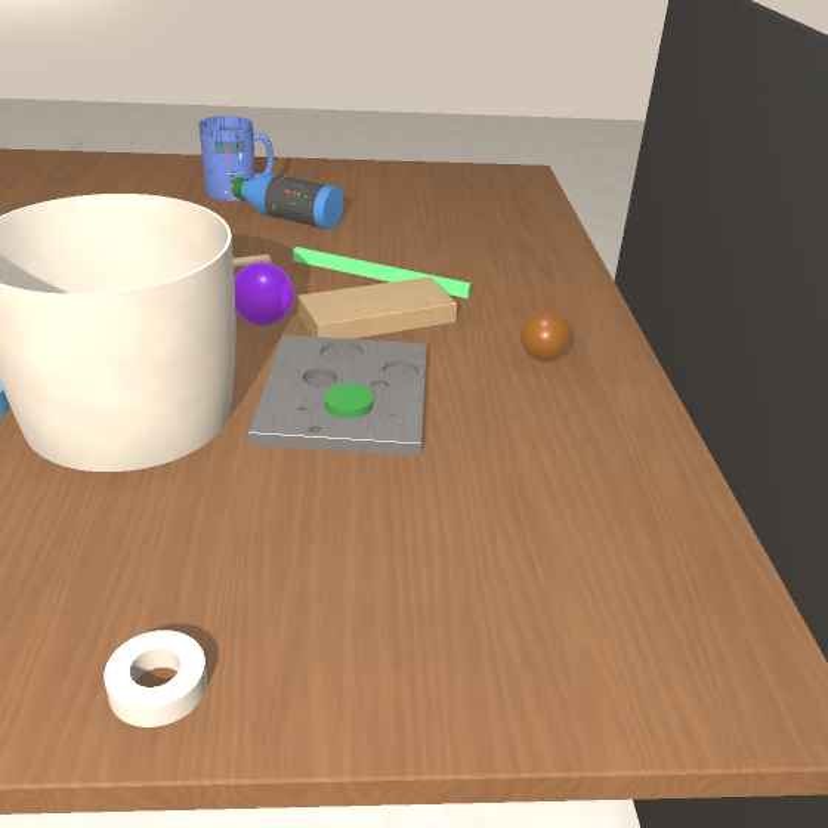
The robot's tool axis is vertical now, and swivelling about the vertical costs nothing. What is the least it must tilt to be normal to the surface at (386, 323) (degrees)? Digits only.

89

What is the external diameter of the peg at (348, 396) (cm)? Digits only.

4.7

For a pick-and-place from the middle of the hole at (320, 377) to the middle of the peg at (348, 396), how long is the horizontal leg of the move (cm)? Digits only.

5.8

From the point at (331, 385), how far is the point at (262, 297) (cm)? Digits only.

15.0

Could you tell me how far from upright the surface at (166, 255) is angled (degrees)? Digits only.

2

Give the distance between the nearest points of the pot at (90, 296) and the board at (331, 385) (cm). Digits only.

2.6

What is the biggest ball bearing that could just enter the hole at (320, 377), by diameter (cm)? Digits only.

3.6

